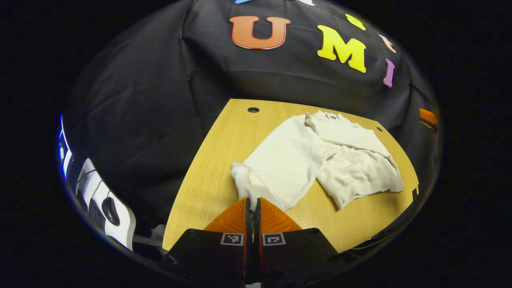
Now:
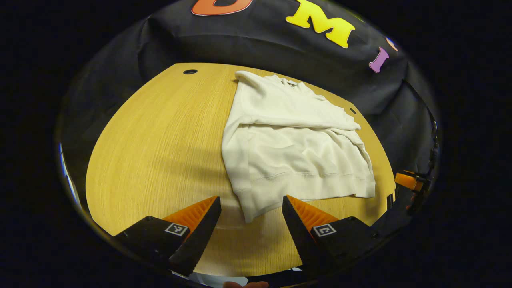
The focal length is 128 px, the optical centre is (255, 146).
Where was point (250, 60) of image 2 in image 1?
[296, 97]
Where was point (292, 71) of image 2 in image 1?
[328, 103]
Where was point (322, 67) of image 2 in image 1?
[349, 95]
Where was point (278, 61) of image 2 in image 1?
[317, 96]
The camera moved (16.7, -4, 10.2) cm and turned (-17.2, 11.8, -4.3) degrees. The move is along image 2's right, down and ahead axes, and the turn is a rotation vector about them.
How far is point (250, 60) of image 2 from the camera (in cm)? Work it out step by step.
Match in image 1: (296, 97)
Lens distortion: too large to triangulate
Estimated depth ≈ 47.6 cm
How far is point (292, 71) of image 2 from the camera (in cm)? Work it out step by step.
Match in image 1: (328, 103)
Lens distortion: too large to triangulate
Estimated depth ≈ 53.2 cm
